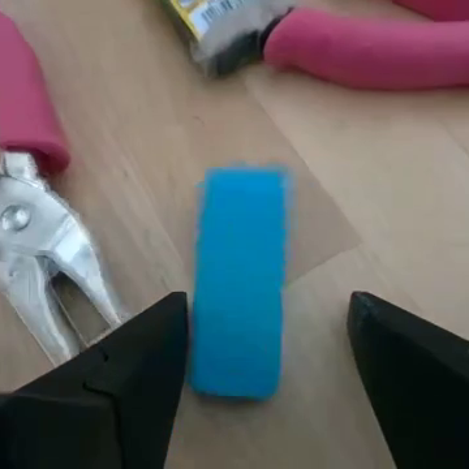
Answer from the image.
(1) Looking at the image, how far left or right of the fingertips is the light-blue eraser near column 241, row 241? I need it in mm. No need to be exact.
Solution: Left: 7 millimetres.
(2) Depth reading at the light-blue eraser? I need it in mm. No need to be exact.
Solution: 108 millimetres.
